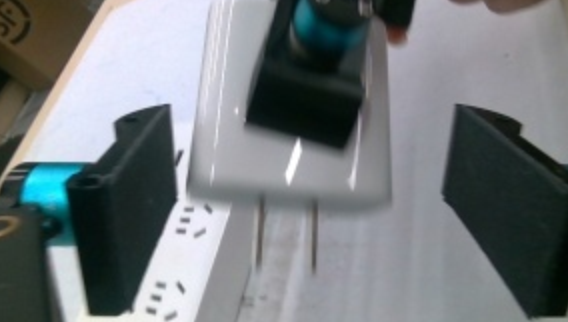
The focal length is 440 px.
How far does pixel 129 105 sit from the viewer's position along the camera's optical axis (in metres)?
0.409

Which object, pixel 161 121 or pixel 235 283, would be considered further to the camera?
pixel 235 283

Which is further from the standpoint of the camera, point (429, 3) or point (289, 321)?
point (429, 3)

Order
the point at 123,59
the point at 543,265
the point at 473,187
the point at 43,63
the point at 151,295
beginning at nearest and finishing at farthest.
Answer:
the point at 543,265, the point at 473,187, the point at 151,295, the point at 123,59, the point at 43,63

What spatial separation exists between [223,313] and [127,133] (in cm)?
14.9

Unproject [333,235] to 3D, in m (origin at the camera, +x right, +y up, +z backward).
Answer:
(0.025, -0.037, -0.225)

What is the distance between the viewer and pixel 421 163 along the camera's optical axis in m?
0.220

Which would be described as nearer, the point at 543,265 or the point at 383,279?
the point at 543,265

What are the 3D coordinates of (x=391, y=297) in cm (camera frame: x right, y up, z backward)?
(4.6, -5.9, -19.4)

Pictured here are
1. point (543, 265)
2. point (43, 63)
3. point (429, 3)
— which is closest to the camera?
point (543, 265)

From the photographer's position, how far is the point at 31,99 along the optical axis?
7.943 feet

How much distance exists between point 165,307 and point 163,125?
13.9cm

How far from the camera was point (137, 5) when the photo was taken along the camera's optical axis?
21.44 inches

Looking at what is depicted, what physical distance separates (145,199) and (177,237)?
0.497 feet

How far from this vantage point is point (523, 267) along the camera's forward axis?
0.084 meters

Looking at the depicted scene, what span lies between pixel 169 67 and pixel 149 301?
0.248 metres

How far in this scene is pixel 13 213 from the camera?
71 mm

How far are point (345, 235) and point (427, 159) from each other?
0.184 ft

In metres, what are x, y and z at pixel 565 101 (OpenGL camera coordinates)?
(0.128, 0.028, -0.199)

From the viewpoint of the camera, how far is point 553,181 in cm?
7.5

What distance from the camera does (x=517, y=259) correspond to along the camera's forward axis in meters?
0.086

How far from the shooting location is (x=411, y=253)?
200 millimetres

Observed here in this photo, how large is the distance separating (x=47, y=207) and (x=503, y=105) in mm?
205
